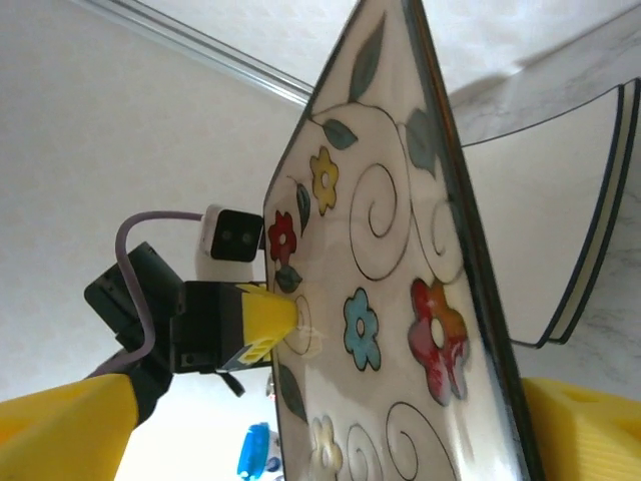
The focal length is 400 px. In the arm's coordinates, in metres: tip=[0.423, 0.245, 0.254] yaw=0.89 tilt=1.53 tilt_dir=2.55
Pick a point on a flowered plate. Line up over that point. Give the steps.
Flowered plate: at (433, 386)
Where the gripper would land: (459, 442)
Error right in the image ≈ 0.000 m
Error up in the image ≈ 0.018 m
Image right, in the arm's axes = (cos(yaw), sin(yaw)) = (cos(0.89), sin(0.89)) = (0.629, 0.777)
Image up, in the arm's axes = (-sin(yaw), cos(yaw)) = (-0.777, 0.629)
Move = error right × image right + error up × image up = 0.000 × (0.629, 0.777) + 0.018 × (-0.777, 0.629) = (-0.014, 0.011) m
New position = tip + move = (0.423, 0.245) + (-0.014, 0.011) = (0.409, 0.256) m
Distance to move = √((-0.014)² + 0.011²) = 0.018 m
Lined up before the move (within 0.02 m)? 0.018 < 0.02, so yes
